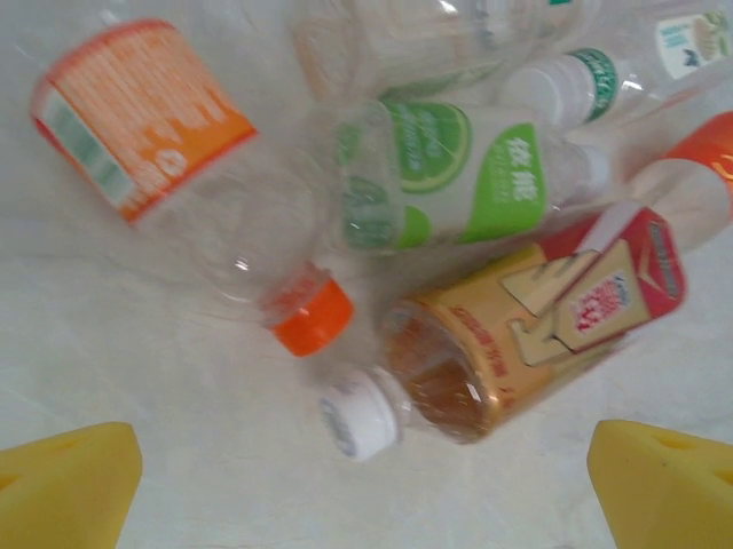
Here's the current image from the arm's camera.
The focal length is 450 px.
left or right of the jaws: the orange cap at (318, 323) left
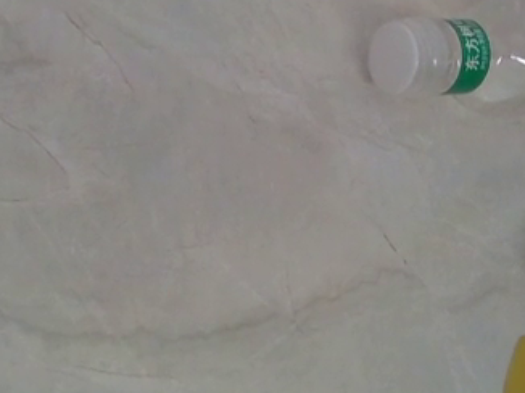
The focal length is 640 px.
left or right of the jaws: the green label at (474, 41) right
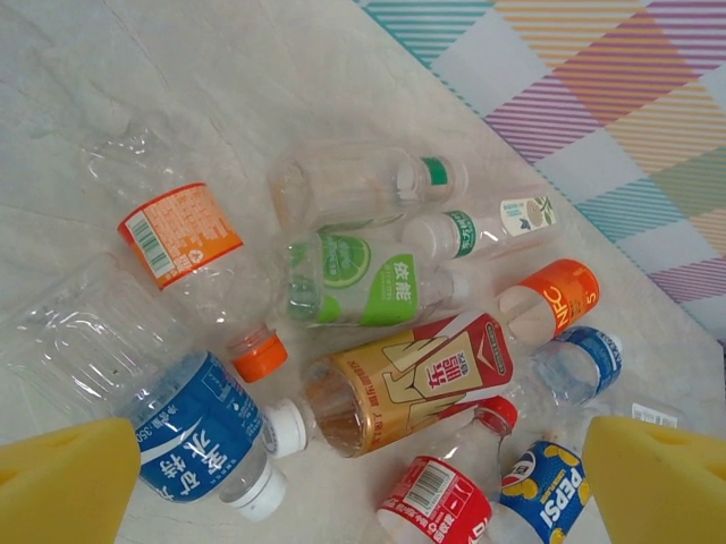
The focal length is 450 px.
left or right of the jaws: the orange-label bottle at (179, 231) left
